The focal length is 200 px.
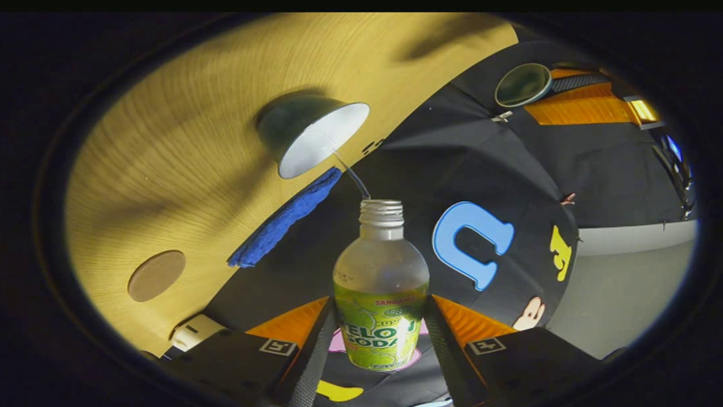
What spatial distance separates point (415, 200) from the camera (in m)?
0.69

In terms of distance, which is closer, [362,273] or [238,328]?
[362,273]

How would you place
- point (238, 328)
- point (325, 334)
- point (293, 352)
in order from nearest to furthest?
point (293, 352)
point (325, 334)
point (238, 328)

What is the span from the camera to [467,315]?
3.57 inches

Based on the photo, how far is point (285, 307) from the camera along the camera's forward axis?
441mm

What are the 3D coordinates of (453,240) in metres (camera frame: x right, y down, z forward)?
(0.301, 0.132, 0.603)

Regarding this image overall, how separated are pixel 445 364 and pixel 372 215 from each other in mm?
106

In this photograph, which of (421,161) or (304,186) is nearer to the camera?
(304,186)

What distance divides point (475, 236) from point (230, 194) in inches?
28.27

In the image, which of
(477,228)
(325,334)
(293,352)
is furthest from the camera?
(477,228)

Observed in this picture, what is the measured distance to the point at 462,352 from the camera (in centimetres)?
5.4

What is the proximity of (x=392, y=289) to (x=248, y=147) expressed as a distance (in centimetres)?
18.5

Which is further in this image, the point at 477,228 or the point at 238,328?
the point at 477,228

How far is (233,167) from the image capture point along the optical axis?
16.4 centimetres

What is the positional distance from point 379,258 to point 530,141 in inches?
31.67

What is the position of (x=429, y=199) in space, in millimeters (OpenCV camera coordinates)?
(241, -21, 696)

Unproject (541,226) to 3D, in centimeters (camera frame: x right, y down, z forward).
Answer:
(69.5, 6.6, 52.8)

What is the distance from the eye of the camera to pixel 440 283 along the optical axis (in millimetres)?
534

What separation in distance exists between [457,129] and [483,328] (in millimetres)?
768

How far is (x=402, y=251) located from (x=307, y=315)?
0.249 ft

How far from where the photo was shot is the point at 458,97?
61.1cm

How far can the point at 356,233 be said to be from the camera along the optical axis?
1.905ft

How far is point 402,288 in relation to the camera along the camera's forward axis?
10.3cm
